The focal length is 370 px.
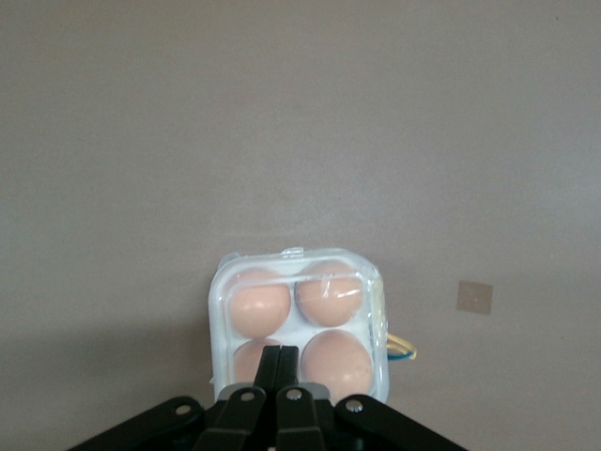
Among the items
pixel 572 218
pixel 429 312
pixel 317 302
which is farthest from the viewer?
pixel 572 218

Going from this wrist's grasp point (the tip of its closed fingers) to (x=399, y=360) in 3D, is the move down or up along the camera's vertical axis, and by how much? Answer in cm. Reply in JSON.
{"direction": "down", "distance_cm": 3.4}

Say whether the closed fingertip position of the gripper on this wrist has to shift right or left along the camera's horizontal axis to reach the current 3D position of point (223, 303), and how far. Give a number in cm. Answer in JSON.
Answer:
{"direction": "left", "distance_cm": 3.7}

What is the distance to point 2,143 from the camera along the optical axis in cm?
23.8

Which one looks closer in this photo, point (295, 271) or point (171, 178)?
point (295, 271)

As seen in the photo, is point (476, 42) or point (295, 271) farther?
point (476, 42)

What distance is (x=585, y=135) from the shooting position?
0.312 m

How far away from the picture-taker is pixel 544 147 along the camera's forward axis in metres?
0.305

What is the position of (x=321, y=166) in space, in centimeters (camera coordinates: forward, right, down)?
(27.1, 1.4, -4.7)

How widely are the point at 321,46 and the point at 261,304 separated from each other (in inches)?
7.95

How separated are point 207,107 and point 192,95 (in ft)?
0.045

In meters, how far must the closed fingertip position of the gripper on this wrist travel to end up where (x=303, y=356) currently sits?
0.058

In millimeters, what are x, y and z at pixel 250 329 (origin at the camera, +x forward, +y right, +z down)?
(212, -31, 58)

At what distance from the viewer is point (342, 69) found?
0.281 m

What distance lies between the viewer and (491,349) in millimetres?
279

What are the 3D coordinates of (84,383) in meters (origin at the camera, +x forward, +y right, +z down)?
(0.232, -0.140, 0.099)

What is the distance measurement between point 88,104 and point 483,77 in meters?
0.306

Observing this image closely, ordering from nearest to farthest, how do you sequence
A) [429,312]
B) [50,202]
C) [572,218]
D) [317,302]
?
1. [317,302]
2. [50,202]
3. [429,312]
4. [572,218]

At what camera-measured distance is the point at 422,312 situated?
10.74 inches

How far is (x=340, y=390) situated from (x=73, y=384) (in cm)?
17.0

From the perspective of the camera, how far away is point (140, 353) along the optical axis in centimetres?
23.9

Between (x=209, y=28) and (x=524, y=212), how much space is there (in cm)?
28.6

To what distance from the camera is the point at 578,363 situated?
0.953ft

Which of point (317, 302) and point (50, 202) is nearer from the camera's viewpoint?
point (317, 302)

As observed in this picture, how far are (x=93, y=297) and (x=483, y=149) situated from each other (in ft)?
1.018

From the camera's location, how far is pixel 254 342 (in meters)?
0.215

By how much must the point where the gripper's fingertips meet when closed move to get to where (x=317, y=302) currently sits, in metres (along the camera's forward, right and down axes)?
(0.048, 0.019, -0.020)
